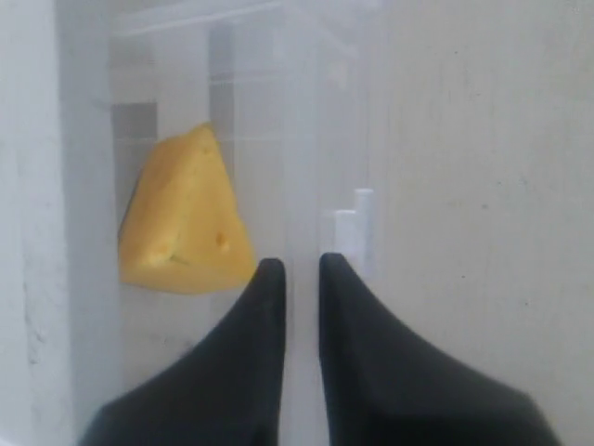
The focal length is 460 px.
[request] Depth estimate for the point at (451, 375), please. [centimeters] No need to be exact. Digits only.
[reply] 7
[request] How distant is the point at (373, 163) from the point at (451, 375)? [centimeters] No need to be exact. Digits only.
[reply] 27
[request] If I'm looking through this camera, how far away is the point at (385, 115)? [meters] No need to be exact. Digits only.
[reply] 0.33
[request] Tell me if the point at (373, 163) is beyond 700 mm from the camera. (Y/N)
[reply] N
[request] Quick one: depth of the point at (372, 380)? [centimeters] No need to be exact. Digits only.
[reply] 7
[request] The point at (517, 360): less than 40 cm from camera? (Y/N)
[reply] Y
